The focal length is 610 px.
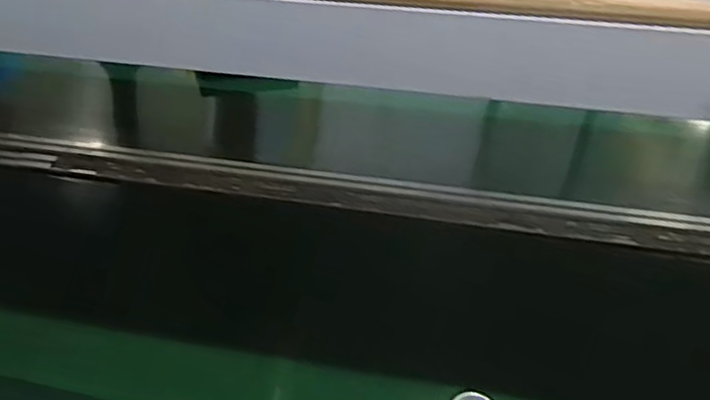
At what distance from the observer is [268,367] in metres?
0.88

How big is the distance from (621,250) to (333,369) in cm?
42.7

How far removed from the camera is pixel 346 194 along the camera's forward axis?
979mm

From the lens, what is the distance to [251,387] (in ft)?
2.88

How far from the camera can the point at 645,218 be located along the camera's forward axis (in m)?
1.03

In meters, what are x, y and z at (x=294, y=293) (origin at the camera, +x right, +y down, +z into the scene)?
(-0.094, 0.139, 0.893)

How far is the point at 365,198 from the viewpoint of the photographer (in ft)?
3.19

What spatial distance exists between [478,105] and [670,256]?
1.94m

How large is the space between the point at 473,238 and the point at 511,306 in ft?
0.35

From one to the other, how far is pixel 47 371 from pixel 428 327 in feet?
1.73

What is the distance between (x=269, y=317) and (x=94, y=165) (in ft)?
1.26

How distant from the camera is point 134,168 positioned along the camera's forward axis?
0.93 m

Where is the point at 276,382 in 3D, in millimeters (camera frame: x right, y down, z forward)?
(-120, 271, 888)

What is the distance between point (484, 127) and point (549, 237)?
2028 millimetres

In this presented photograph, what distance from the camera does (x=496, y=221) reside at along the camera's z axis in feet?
3.05

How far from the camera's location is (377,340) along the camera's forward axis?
35.97 inches

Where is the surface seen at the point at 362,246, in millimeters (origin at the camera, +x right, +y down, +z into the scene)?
(4, 69, 912)

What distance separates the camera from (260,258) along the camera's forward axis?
87.0cm
